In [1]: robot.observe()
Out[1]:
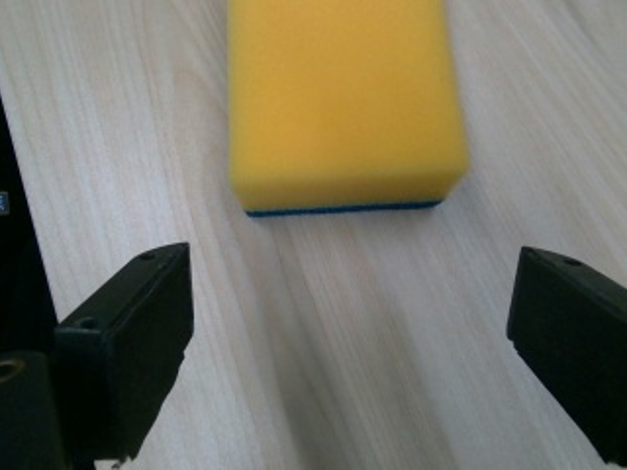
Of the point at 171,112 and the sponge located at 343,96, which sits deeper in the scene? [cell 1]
point at 171,112

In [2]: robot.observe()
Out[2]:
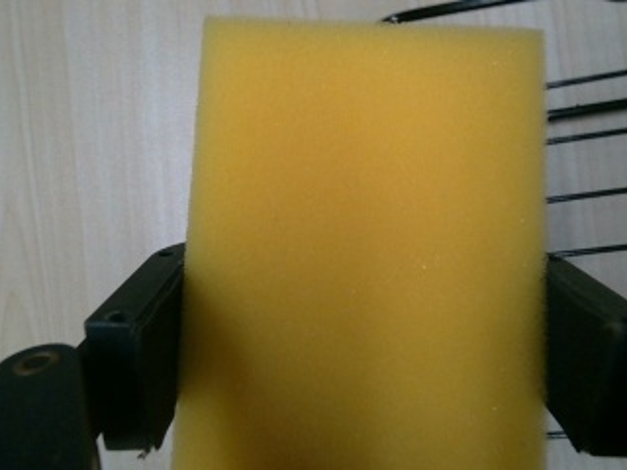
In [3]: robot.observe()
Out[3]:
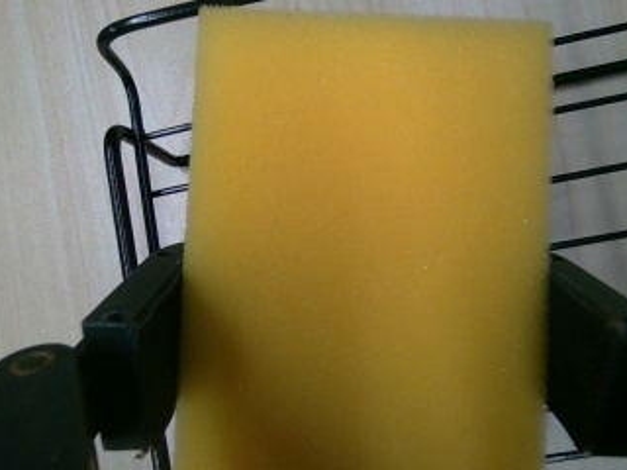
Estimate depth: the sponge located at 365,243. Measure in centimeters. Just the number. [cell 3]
7.0

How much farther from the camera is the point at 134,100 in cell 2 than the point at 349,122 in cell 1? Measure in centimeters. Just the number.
6.8

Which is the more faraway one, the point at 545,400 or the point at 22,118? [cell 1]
point at 22,118

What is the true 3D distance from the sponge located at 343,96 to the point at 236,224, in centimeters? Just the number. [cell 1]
5.8

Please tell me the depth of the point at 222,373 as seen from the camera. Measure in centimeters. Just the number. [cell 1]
14.0

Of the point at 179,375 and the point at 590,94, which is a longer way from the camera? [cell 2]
point at 590,94

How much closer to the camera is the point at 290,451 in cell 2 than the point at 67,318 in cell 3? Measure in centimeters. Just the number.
9.0

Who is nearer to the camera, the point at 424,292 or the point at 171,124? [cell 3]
point at 424,292

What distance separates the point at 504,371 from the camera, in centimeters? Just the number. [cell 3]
7.0

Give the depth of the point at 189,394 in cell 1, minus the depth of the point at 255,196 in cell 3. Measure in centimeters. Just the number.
6.7

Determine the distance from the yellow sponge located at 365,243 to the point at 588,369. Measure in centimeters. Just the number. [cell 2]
3.8

